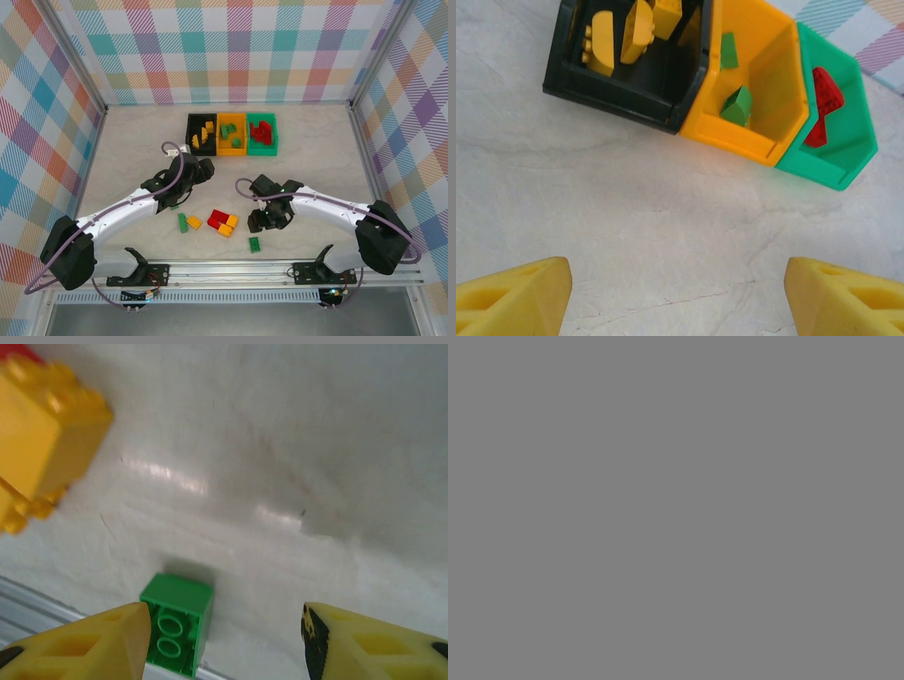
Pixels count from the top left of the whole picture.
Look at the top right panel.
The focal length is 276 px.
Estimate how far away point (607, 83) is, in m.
0.223
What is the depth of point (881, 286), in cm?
6.9
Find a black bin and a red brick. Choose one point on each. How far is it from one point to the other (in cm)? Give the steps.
Black bin: at (617, 98), depth ≈ 23.1 cm
Red brick: at (823, 105), depth ≈ 37.3 cm
Gap in the image plane ≈ 25.3 cm
Depth gap = 37.3 - 23.1 = 14.2 cm
Total distance = sqrt(gap in the image plane^2 + depth gap^2) = sqrt(25.3^2 + 14.2^2) = 29.0 cm
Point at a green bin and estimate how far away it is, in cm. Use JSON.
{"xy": [848, 161], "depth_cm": 34.7}
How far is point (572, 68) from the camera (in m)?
0.210
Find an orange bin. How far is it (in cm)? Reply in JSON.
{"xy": [771, 84], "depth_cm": 33.2}
